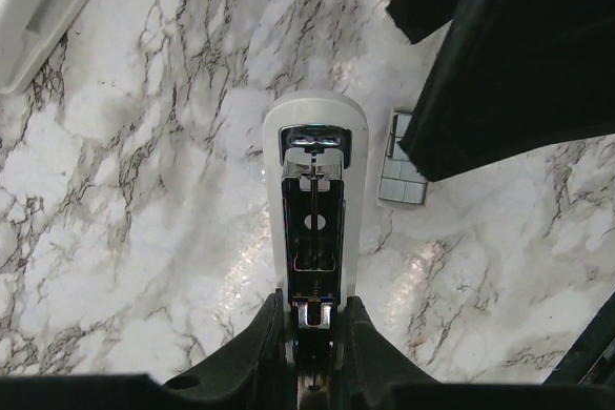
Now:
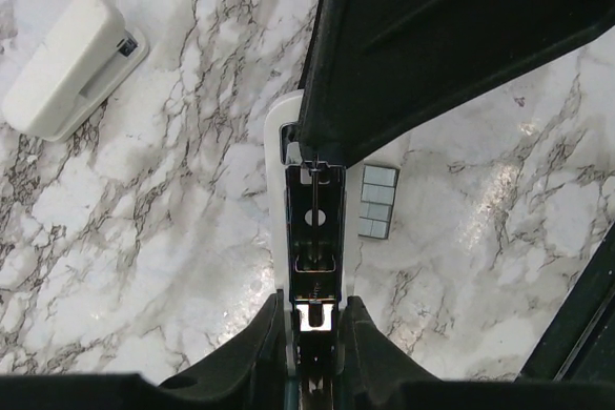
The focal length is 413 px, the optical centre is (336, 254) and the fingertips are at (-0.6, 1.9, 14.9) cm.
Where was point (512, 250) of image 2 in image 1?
[573, 213]
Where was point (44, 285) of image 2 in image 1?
[30, 265]
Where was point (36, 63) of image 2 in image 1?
out of view
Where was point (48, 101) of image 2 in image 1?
out of view
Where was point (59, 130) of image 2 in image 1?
[12, 79]
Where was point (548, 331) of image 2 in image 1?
[606, 304]
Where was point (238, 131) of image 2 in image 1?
[235, 72]
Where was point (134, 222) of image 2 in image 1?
[120, 190]
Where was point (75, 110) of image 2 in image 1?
[27, 51]
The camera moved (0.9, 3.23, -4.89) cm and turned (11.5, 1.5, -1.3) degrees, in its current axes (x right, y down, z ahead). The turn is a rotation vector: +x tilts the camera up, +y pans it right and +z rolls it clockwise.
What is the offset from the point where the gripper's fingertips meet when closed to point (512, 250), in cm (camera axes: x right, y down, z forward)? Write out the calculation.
Match in image 1: (573, 213)
Lens distortion: small
Corrected for the turn = (573, 213) rotated by (-11.5, -1.5, 1.3) degrees = (559, 301)
Disparity in y = 301 - 250 = 51 px
Pixels from centre = 301 - 254 = 47 px
Depth = (focal length * move down - pixels from centre * move ahead) / disparity = (413 * 3.23 - 47 * (-4.89)) / 51 = (1333.99 - (-229.83)) / 51 = 1563.82 / 51 = 30.7 cm
Right of the camera ≈ 13.2 cm
Down from the camera ≈ -0.3 cm
Offset = (right, down, depth) - fingertips = (13.2, -0.3, 30.7) - (-0.6, 1.9, 14.9) = (13.8, -2.2, 15.8) cm
Between the fingers? no
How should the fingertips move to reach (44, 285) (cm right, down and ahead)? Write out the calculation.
Match in image 1: (30, 265)
Lens distortion: small
Corrected for the turn = (30, 265) rotated by (-11.5, -1.5, 1.3) degrees = (4, 343)
Disparity in y = 343 - 285 = 58 px
Pixels from centre = 343 - 254 = 89 px
Depth = (focal length * move down - pixels from centre * move ahead) / disparity = (413 * 3.23 - 89 * (-4.89)) / 58 = (1333.99 - (-435.21)) / 58 = 1769.2 / 58 = 30.5 cm
Right of the camera ≈ -21.8 cm
Down from the camera ≈ 2.3 cm
Offset = (right, down, depth) - fingertips = (-21.8, 2.3, 30.5) - (-0.6, 1.9, 14.9) = (-21.2, 0.4, 15.6) cm
Between the fingers? no
